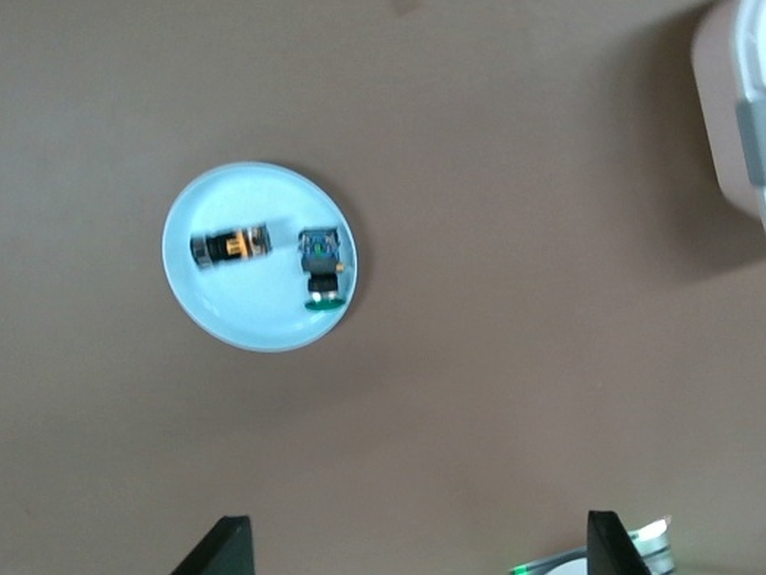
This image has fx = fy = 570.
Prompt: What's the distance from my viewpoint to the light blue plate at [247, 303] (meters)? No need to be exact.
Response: 0.57

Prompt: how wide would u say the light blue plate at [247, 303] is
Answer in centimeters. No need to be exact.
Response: 19

